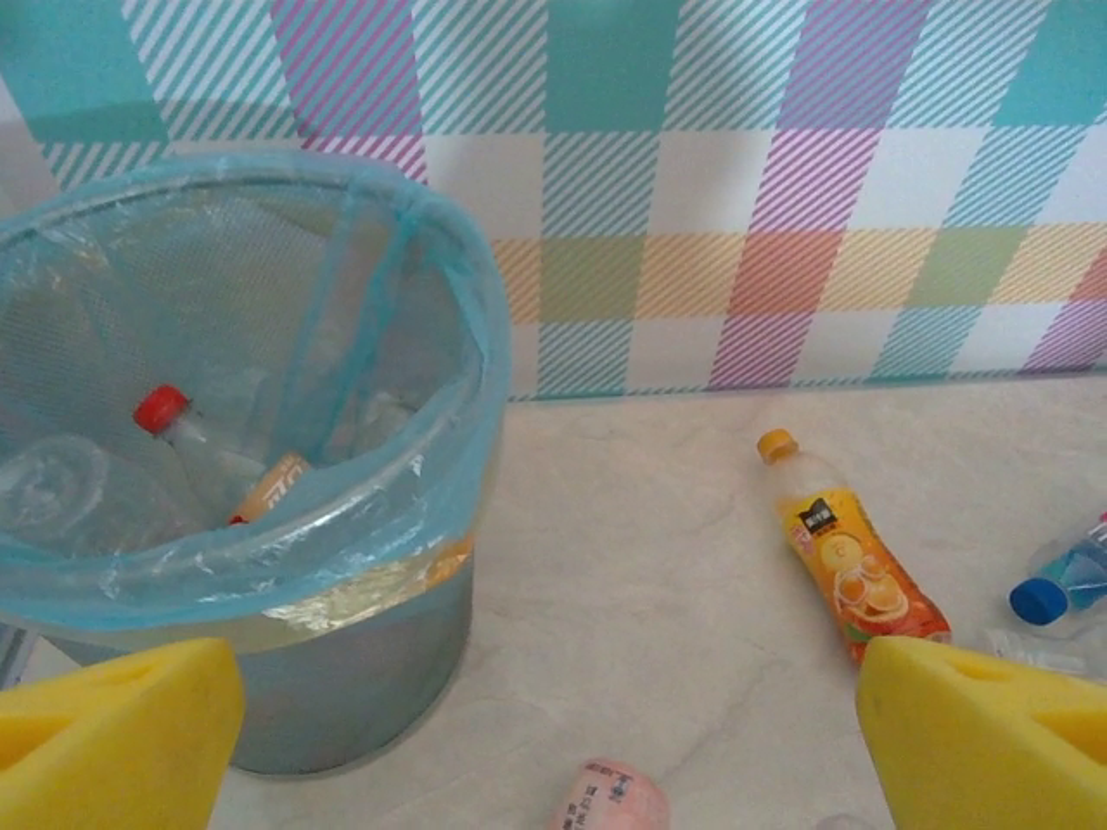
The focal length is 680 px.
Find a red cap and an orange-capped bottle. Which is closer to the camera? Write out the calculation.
Red cap: pixel (166, 402), depth: about 40.8 cm
Orange-capped bottle: pixel (870, 595), depth: about 45.8 cm
Compare the depths: 40.8 < 45.8
Closer to the camera: red cap
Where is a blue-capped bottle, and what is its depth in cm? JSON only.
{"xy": [1066, 583], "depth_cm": 49.6}
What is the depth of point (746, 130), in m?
0.508
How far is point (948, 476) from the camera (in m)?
0.605
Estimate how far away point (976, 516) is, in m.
0.575
